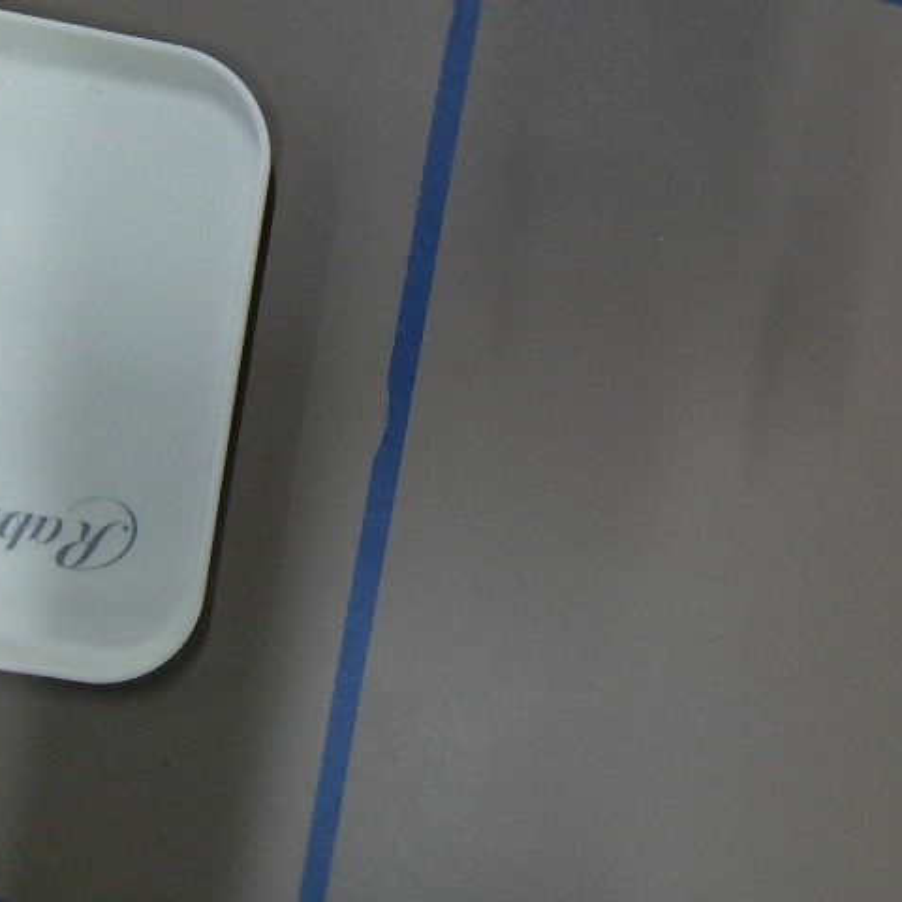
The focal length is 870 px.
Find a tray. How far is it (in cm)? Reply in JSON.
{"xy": [119, 149], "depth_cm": 30.4}
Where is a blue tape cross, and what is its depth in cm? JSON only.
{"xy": [463, 36], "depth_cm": 31.4}
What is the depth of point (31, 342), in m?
0.306
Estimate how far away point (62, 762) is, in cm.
32.1
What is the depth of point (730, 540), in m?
0.336
